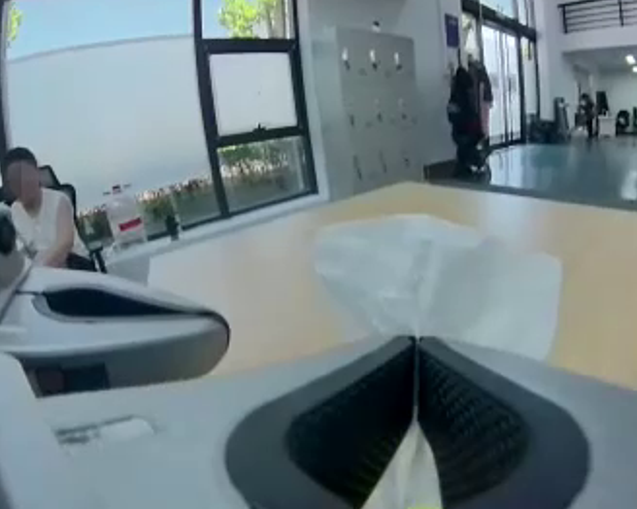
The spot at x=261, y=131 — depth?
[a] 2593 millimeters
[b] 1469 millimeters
a
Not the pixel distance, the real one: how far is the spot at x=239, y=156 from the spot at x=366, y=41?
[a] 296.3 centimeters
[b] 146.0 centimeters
b
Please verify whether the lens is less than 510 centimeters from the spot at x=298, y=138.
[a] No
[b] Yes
b
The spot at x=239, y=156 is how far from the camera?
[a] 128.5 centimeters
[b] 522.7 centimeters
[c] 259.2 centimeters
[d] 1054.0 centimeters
c
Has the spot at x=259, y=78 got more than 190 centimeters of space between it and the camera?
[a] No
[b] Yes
b
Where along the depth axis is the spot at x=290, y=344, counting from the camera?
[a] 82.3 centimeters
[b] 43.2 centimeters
b
